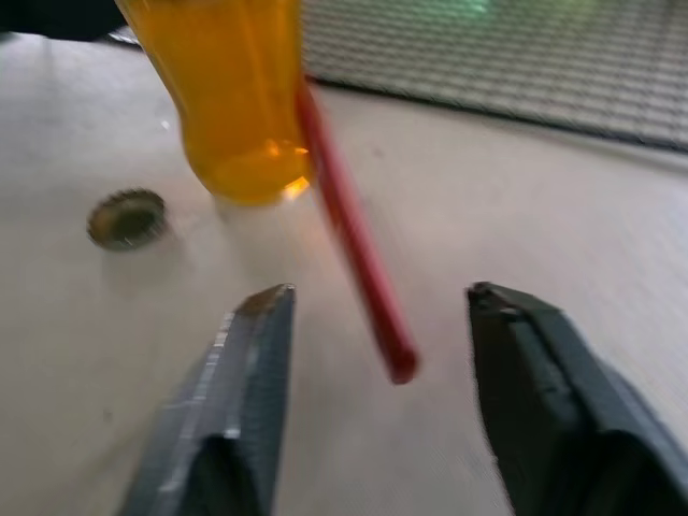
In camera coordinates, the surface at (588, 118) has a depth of 7.4 in.
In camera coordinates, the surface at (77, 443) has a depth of 4.4 in.
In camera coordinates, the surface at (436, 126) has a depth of 7.7 in.
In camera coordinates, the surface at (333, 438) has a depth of 3.7 in.
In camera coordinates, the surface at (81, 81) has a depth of 10.1 in.
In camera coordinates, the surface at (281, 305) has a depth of 3.5 in.
